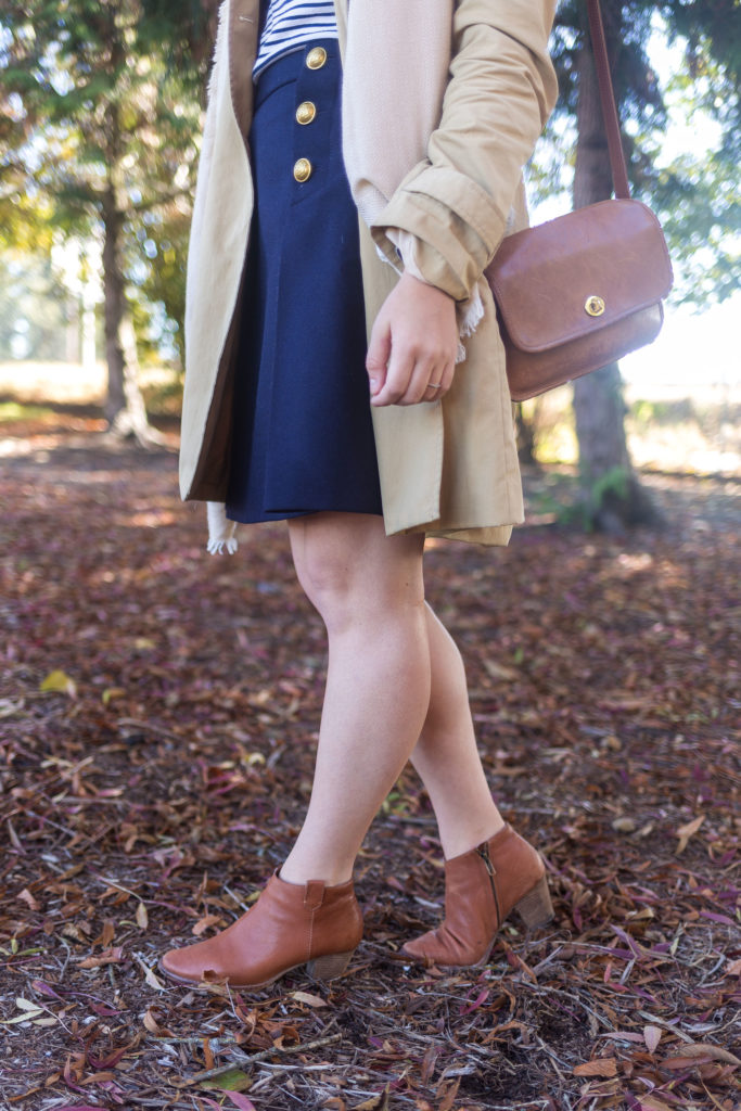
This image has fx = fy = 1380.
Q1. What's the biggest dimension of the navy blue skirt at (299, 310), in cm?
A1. I'd say 50.2 cm.

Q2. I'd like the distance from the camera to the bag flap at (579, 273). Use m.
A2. It's 1.519 m away.

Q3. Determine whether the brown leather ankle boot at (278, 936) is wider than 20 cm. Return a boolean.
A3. False

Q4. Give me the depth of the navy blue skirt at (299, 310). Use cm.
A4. Close to 149.3 cm.

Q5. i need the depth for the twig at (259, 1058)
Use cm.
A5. 144.8 cm or so.

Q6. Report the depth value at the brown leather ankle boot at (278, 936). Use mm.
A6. Looks like 1578 mm.

